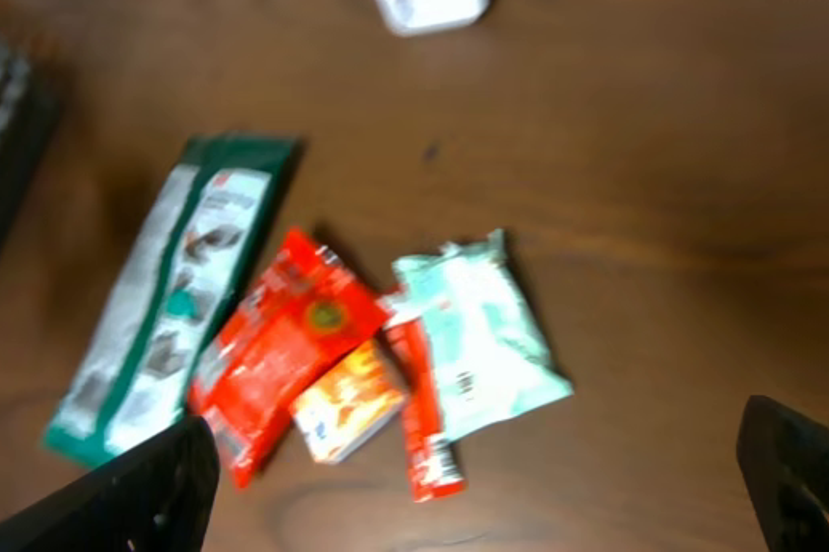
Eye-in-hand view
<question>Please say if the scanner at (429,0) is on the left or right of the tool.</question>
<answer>left</answer>
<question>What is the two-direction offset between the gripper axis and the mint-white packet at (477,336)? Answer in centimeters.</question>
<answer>right by 0.8, down by 12.0</answer>
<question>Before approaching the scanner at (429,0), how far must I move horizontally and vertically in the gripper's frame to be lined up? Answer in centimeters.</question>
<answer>left by 3.3, up by 9.1</answer>
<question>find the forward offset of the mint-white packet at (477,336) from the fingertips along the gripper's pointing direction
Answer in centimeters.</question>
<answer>22.5</answer>
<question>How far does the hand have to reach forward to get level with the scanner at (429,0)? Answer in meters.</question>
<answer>0.427</answer>
